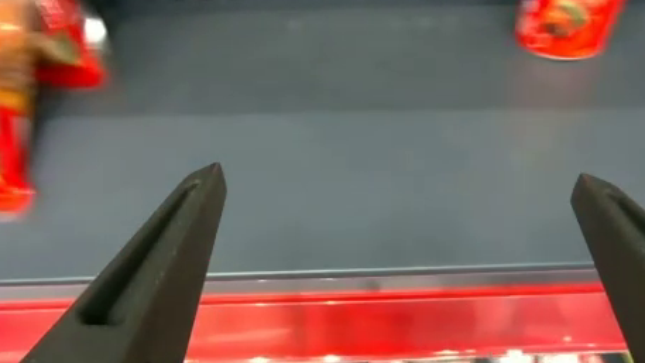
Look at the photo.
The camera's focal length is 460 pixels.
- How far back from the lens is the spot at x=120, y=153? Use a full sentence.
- From where the picture was taken, the spot at x=120, y=153 is about 30.0 cm away.
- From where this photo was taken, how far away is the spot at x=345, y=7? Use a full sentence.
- The camera sees the spot at x=345, y=7 at a depth of 42.3 cm.
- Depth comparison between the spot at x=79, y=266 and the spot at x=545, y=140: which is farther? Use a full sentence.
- From the camera's viewpoint, the farther of the spot at x=79, y=266 and the spot at x=545, y=140 is the spot at x=545, y=140.
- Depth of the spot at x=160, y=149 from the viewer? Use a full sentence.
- Looking through the camera, the spot at x=160, y=149 is about 30.1 cm away.
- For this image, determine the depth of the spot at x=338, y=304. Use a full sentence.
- The distance between the lens and the spot at x=338, y=304 is 21.9 cm.
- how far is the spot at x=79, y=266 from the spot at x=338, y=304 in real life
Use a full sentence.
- The real-world distance between the spot at x=338, y=304 and the spot at x=79, y=266 is approximately 13.1 cm.
